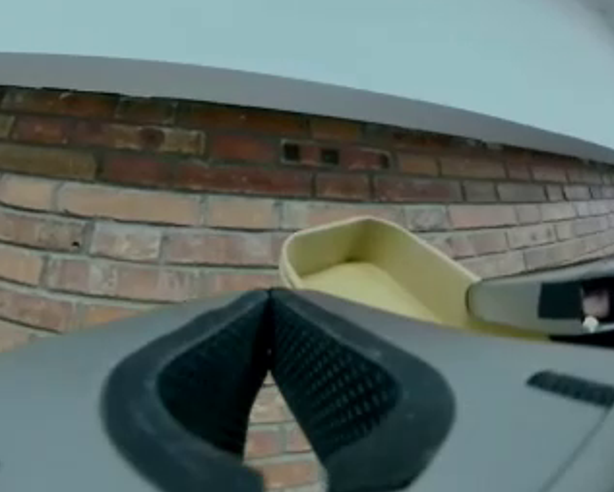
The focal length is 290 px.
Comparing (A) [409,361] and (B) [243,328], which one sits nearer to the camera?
(A) [409,361]

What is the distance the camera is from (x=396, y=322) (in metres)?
0.096

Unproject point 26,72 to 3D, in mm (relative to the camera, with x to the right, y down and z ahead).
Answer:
(-428, -230, 266)

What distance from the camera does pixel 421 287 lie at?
0.710 ft

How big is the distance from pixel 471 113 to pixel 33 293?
30.94 inches

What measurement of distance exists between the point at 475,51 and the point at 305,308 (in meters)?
0.698

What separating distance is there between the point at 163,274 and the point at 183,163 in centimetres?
17.6

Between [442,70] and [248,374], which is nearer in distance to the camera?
[248,374]

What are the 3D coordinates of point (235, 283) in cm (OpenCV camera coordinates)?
(-10.4, 5.9, 44.0)

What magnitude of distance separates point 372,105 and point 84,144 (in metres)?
0.490

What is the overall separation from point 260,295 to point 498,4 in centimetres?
107.0

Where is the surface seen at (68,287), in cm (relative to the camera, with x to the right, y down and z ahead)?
(-33.6, 8.4, 35.8)

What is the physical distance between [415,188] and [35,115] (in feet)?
2.399

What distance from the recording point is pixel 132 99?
40.4 cm

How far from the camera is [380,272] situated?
23.3 cm

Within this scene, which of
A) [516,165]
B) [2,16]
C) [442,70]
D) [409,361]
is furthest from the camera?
[516,165]

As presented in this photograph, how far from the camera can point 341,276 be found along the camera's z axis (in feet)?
0.731

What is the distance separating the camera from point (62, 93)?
360mm

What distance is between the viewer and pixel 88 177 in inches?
14.77

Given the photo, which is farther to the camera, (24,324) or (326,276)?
(24,324)

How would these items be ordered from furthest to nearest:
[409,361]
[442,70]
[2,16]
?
[442,70]
[2,16]
[409,361]

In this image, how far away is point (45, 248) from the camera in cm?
34.8

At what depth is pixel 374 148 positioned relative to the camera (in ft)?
1.810
